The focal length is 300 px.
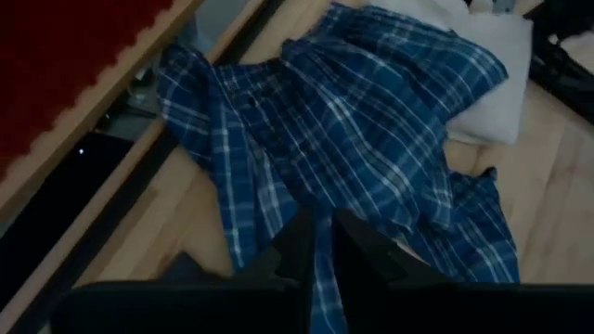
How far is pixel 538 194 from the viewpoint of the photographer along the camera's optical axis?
493 mm

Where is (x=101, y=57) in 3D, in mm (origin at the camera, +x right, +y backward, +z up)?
(-210, -316, 120)

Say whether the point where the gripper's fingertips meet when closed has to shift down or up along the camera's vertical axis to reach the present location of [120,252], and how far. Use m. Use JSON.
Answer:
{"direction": "down", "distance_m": 0.074}

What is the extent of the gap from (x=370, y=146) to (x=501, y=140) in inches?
9.90

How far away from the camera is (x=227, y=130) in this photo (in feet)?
1.125

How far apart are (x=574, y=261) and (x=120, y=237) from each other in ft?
2.213

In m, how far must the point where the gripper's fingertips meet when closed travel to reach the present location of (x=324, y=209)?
0.227

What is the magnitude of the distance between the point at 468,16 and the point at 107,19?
488mm

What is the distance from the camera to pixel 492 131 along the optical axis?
1.449ft

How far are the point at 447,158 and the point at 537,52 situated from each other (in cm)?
26.6

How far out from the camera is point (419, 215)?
0.394m

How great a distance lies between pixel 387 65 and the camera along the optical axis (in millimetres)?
352

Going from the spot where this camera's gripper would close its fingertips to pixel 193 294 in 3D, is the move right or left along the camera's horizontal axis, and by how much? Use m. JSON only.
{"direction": "left", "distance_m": 0.023}

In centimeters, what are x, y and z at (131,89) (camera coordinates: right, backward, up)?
(-20.3, -35.9, 9.7)

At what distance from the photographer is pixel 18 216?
1.013ft

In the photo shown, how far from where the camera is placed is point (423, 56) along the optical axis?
0.382m

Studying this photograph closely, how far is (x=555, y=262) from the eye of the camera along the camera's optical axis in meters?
0.477

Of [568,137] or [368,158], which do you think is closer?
[368,158]

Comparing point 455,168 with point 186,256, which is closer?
point 186,256

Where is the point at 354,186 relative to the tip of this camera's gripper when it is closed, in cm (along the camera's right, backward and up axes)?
(4.9, -21.8, 0.1)

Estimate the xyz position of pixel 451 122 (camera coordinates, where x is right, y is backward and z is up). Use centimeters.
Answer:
(22.5, -44.1, 6.9)

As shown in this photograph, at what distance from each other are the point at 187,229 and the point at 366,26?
1.148 ft

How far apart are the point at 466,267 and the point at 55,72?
20.73 inches

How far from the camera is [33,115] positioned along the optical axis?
0.282 meters
